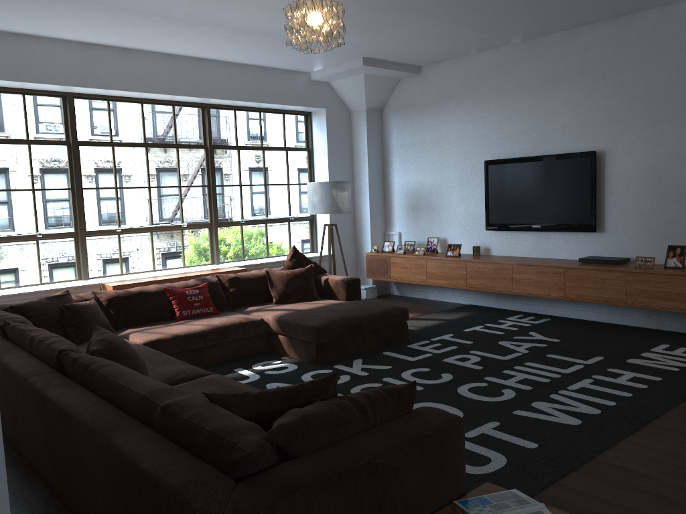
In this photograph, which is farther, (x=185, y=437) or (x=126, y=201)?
(x=126, y=201)

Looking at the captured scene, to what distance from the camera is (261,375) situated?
4688 millimetres

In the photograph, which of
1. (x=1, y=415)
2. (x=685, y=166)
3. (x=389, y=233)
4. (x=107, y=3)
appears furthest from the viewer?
(x=389, y=233)

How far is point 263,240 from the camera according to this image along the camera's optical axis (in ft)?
25.5

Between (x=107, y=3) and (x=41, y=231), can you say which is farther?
(x=41, y=231)

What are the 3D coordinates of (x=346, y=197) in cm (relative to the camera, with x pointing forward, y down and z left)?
(731, -74, -4)

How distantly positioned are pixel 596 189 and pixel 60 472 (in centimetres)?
528

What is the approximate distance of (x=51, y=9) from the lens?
189 inches

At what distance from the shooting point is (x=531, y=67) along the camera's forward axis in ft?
21.0

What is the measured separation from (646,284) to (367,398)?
13.3ft

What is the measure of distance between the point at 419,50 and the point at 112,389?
17.7ft

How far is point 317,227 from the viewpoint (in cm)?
822

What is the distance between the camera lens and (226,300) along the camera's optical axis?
5.81m

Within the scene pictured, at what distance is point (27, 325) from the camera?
12.7ft

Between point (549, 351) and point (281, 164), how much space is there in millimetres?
4301

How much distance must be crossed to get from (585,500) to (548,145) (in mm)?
4501

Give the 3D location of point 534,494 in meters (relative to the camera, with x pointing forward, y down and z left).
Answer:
(2.69, 1.08, -0.87)

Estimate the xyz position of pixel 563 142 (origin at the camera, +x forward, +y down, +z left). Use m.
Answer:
(6.23, -1.20, -2.31)

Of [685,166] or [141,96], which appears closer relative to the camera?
[685,166]

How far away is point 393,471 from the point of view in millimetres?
1950

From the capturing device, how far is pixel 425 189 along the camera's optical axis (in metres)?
7.68

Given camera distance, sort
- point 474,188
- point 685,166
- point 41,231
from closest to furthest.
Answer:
point 685,166 < point 41,231 < point 474,188

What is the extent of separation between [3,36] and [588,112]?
559 cm
